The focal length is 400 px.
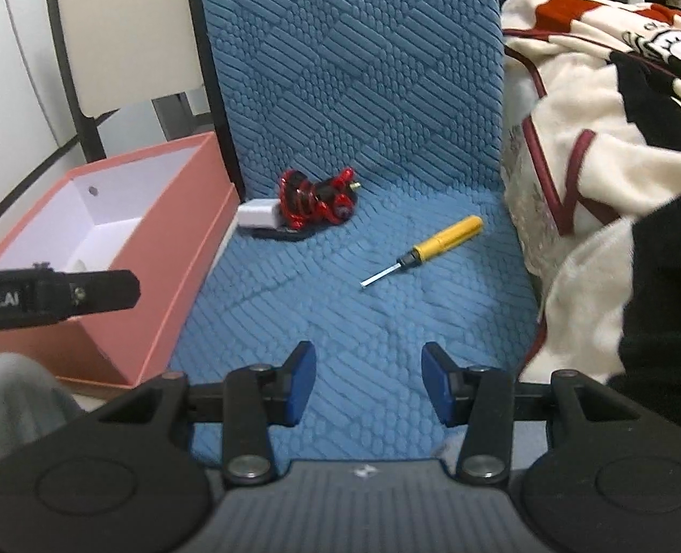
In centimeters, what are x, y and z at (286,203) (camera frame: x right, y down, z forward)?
(-6.3, -8.4, 45.4)

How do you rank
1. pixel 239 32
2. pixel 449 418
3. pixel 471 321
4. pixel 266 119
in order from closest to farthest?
pixel 449 418 < pixel 471 321 < pixel 239 32 < pixel 266 119

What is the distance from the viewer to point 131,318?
1.041 feet

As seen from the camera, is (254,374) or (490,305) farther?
(490,305)

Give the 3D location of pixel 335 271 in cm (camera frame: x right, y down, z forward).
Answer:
(-0.5, -0.6, 42.4)

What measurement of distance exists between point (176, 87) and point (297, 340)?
1.297ft

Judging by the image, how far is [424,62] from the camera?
0.40 m

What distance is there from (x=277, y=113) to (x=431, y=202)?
22.6 cm

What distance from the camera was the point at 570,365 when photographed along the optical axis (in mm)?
199

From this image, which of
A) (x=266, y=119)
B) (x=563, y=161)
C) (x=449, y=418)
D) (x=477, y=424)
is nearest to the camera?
(x=477, y=424)

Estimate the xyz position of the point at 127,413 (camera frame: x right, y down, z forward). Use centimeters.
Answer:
(-4.7, 3.0, 7.5)

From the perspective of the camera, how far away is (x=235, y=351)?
1.196 ft

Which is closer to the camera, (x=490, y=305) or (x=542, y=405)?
(x=542, y=405)

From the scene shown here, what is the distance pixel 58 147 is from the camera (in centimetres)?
64.9

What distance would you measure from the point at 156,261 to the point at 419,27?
14.71 inches

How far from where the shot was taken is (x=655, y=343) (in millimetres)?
144

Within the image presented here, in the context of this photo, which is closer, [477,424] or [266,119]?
[477,424]

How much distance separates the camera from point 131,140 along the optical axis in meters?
0.87

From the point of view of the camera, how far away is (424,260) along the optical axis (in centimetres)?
41.0

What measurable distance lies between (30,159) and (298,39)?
0.59 m

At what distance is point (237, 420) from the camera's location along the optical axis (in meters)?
0.07

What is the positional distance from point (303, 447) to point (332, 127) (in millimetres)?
368

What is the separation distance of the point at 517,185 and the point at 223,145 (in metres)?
0.38
